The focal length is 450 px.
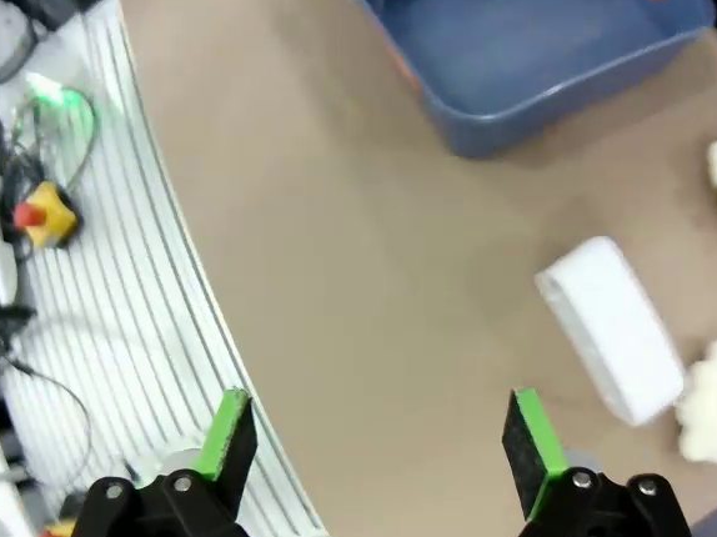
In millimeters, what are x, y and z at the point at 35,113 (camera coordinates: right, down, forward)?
(-576, -283, 634)

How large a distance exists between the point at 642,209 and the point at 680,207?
39 millimetres

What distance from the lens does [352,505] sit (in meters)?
0.35

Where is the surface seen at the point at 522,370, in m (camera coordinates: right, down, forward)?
(0.129, 0.079, 0.336)

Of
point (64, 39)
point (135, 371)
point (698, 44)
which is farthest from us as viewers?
point (64, 39)

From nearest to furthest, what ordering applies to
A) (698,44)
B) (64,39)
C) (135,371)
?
(698,44) < (135,371) < (64,39)

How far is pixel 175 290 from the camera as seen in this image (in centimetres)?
56.7

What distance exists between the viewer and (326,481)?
35.6 centimetres

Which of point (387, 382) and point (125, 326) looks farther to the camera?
point (125, 326)

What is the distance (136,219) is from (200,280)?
0.15m

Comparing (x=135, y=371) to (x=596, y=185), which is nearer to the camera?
(x=596, y=185)

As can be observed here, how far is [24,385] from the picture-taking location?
61.2 cm

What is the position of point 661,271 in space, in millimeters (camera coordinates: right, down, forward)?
(252, 1, 320)

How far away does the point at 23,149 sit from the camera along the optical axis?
65.1cm

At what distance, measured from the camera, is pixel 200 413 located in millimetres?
539

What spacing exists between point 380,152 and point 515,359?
0.20 m

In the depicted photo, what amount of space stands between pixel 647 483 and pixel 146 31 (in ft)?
1.98

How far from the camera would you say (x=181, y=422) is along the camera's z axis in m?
0.54

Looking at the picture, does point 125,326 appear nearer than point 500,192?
No

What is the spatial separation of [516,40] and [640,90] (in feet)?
0.41

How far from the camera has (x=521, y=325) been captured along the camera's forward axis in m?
0.34

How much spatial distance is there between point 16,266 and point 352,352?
666 mm

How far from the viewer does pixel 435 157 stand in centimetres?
36.9
